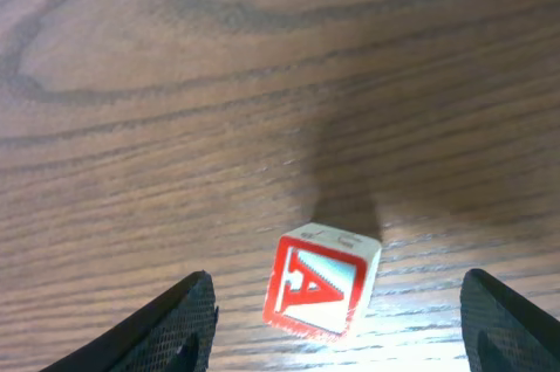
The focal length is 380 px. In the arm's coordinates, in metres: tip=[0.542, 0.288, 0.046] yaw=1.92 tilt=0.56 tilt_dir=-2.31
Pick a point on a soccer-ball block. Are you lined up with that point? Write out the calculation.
Soccer-ball block: at (322, 275)
Where the gripper would land: (352, 281)
Error right in the image ≈ -0.009 m
Error up in the image ≈ 0.001 m
Image right, in the arm's axes = (cos(yaw), sin(yaw)) = (cos(1.92), sin(1.92)) = (-0.342, 0.940)
Image up, in the arm's axes = (-sin(yaw), cos(yaw)) = (-0.940, -0.342)
Move = error right * image right + error up * image up = -0.009 * (-0.342, 0.940) + 0.001 * (-0.940, -0.342) = (0.002, -0.009) m
Target = tip + move = (0.542, 0.288) + (0.002, -0.009) = (0.544, 0.279) m
Length of the move = sqrt(0.002^2 + (-0.009)^2) = 0.009 m
Lined up (within 0.02 m)? 0.009 < 0.02, so yes
